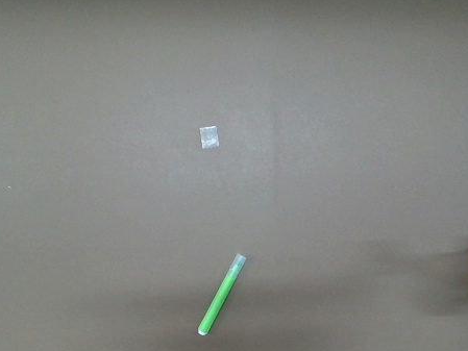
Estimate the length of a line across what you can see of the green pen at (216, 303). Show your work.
Real size ≈ 13.1 cm
Endpoints: (200, 334), (242, 255)
Size in the image = √((242 − 200)² + (334 − 255)²) = 89 px
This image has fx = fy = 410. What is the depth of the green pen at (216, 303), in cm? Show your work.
Depth = focal length × real size ÷ size in the image = 410 × 13.1 ÷ 89 = 60.3 cm
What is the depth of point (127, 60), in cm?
56.2
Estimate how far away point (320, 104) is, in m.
0.56
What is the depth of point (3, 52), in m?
0.56
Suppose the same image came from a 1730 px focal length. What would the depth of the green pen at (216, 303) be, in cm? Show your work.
Depth = focal length × real size ÷ size in the image = 1730 × 13.1 ÷ 89 = 254.6 cm
